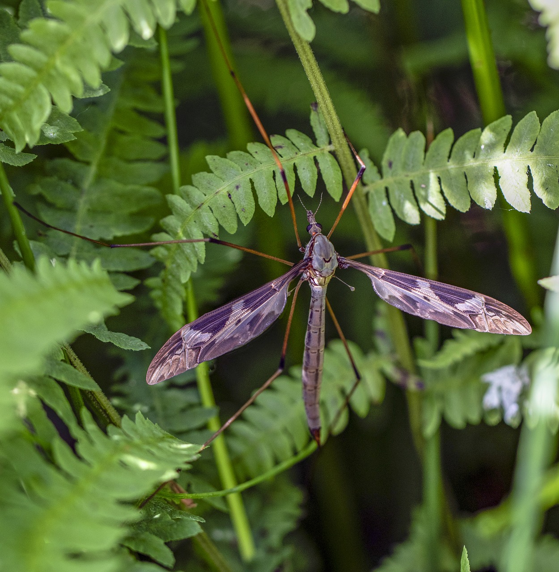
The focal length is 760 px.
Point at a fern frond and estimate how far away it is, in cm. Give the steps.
Position in the image: (107, 179)
Opposite edges: (88, 259), (129, 69)
Size in the image = sqrt((129 - 88)^2 + (259 - 69)^2) = 194 px
Physical size: about 2.7 cm
Distance = focal length * physical size / size in the image = 760 * 2.7 / 194 = 10.6 cm
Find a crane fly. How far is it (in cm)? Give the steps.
Position in the image: (318, 276)
Opposite edges: (163, 345), (515, 310)
Size in the image = sqrt((515 - 163)^2 + (345 - 310)^2) = 354 px
Physical size: about 5.0 cm
Distance = focal length * physical size / size in the image = 760 * 5.0 / 354 = 10.7 cm
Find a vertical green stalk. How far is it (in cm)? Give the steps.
Position in the image: (191, 316)
Opposite edges: (159, 31), (247, 560)
Size in the image = sqrt((247 - 159)^2 + (560 - 31)^2) = 536 px
Physical size: about 7.8 cm
Distance = focal length * physical size / size in the image = 760 * 7.8 / 536 = 11.1 cm
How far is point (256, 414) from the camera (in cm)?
11.8
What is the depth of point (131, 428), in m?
0.09
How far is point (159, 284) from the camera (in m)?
0.10
